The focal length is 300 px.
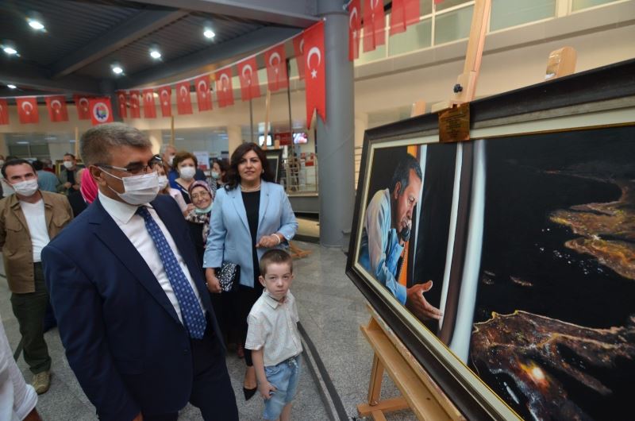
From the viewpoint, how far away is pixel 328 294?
3.42 metres

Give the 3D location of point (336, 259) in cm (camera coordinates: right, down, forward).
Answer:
(28, 73, 458)

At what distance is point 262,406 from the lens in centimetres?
190

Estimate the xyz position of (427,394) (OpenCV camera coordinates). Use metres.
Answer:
(0.38, 0.64, 1.07)

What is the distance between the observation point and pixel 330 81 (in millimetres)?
4609

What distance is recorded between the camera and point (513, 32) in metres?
6.25

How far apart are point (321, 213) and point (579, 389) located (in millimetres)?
4557

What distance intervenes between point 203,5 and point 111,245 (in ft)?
14.3

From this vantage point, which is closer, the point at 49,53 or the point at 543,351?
the point at 543,351

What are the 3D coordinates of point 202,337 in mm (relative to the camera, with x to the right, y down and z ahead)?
(-484, 534, 1276)

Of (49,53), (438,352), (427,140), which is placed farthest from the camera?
(49,53)

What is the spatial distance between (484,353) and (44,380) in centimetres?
283

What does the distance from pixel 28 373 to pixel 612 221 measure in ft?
11.3

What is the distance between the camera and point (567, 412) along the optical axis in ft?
1.93

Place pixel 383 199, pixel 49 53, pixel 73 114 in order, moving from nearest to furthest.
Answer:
pixel 383 199
pixel 49 53
pixel 73 114

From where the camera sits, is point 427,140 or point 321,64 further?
point 321,64

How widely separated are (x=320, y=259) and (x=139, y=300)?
3.65 m

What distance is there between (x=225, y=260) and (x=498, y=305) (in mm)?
1647

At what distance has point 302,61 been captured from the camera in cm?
524

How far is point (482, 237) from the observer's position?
2.66 feet

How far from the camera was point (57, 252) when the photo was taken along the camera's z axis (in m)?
0.93

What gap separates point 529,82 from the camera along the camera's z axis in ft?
20.9

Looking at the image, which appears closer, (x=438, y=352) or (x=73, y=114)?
(x=438, y=352)
